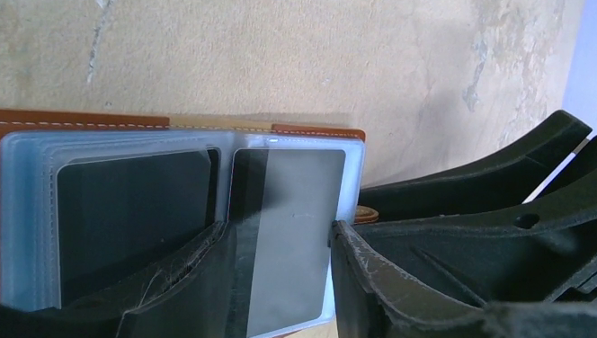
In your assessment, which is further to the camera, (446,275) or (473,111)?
(473,111)

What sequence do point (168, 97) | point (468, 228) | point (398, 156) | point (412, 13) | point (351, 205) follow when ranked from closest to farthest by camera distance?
point (168, 97) < point (468, 228) < point (351, 205) < point (412, 13) < point (398, 156)

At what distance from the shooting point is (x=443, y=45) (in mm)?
260

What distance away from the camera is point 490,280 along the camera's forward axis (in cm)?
16.1

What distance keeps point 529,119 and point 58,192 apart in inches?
19.32

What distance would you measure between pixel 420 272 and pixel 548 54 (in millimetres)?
420

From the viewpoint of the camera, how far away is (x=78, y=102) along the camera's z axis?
11.1 centimetres

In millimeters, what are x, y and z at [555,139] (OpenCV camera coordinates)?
(121, -14, 180)

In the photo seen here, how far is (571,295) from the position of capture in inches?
5.79

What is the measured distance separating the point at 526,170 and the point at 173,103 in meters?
0.165

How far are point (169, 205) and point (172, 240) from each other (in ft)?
0.041

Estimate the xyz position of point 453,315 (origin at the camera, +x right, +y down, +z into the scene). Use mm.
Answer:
(26, 25, 65)

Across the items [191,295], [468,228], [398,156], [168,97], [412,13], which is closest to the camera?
[191,295]

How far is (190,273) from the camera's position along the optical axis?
0.091 m

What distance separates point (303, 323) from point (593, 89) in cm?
59.2

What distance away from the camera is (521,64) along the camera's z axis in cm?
38.5

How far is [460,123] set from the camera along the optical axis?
0.310 metres

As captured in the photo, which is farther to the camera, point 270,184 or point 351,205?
point 351,205

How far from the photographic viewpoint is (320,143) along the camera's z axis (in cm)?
16.7

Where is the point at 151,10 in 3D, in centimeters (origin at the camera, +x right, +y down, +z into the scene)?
(-4.6, -4.9, 11.9)

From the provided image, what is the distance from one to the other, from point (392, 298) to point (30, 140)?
0.094 metres

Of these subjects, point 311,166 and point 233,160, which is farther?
point 311,166

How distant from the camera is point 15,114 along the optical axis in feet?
0.326
